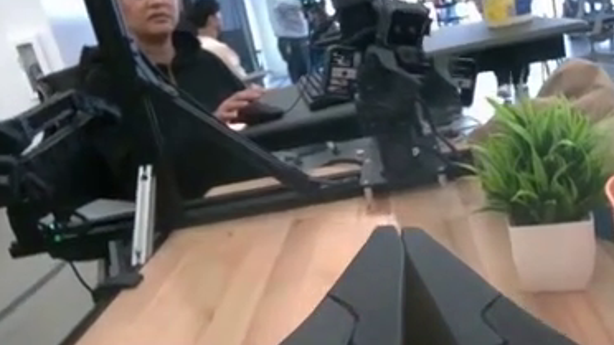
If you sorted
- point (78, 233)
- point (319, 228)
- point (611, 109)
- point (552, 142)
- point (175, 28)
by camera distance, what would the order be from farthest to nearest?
point (175, 28), point (78, 233), point (319, 228), point (611, 109), point (552, 142)

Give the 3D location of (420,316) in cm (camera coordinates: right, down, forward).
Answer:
(1.8, 2.2, 8.2)

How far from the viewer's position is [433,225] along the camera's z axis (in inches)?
25.00

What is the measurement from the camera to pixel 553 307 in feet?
1.408

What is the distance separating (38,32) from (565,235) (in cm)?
512.0

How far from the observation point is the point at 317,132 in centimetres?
111.8

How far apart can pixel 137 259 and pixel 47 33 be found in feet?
15.217

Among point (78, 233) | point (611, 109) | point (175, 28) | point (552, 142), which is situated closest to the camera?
point (552, 142)

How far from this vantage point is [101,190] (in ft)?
3.277

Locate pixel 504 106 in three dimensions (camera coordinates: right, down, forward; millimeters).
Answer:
(168, -56, 440)

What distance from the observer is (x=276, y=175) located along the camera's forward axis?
0.800 meters

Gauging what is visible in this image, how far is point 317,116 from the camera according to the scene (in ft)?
3.669

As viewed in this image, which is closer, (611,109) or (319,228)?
(611,109)

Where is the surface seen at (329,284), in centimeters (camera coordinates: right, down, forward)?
(2.5, 11.8, 56.6)

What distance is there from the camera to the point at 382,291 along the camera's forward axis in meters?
0.075

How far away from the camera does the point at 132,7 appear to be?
50.92 inches

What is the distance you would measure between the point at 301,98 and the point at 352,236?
67.3cm

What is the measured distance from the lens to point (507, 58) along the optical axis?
3.376ft

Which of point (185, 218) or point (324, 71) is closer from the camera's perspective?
point (324, 71)

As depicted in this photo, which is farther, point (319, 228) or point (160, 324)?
point (319, 228)

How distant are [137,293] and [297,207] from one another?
0.854 feet

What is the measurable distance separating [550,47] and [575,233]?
716 mm

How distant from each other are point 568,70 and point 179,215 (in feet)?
1.956
